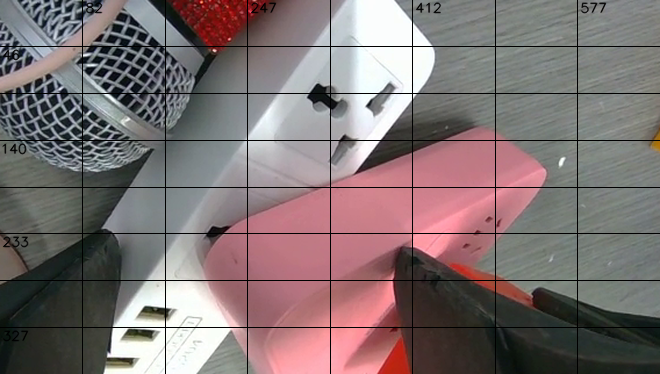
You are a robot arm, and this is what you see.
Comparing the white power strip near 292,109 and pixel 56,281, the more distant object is the white power strip near 292,109.
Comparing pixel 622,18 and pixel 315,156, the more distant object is pixel 622,18.
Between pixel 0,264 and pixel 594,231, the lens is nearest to pixel 0,264.
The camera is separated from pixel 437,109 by 20.4 centimetres.
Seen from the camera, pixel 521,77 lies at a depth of 21.4 centimetres.
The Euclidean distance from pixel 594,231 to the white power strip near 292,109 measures 22.2 centimetres.
